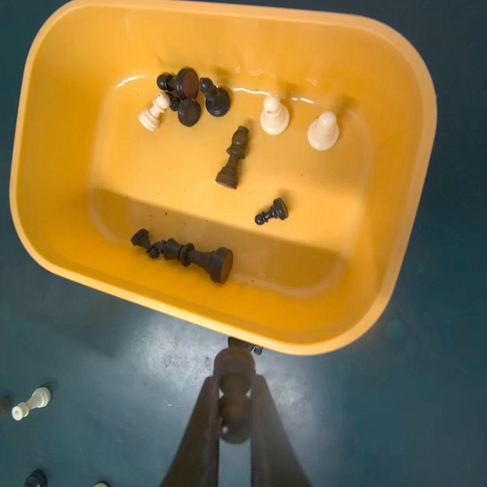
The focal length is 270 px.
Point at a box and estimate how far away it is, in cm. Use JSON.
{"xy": [50, 168], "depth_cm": 20.3}
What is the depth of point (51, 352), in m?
0.273
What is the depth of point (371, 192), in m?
0.189
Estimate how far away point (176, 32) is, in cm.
17.2
